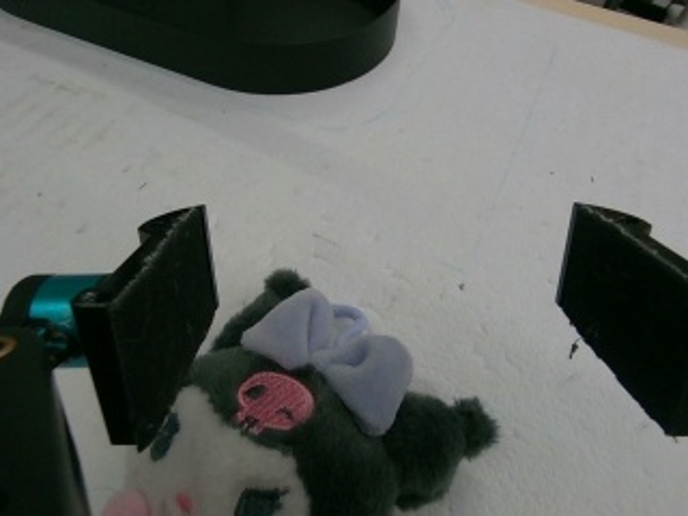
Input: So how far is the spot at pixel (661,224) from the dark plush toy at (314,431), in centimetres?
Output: 19.7 centimetres.
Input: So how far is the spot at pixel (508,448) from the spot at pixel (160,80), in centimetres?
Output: 25.1 centimetres.
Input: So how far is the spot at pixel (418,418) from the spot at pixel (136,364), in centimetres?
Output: 7.5 centimetres.
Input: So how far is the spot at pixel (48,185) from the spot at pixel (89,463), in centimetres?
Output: 13.0 centimetres.
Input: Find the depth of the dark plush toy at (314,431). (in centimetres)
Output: 10.3 centimetres.
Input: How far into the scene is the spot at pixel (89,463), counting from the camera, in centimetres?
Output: 14.5 centimetres.
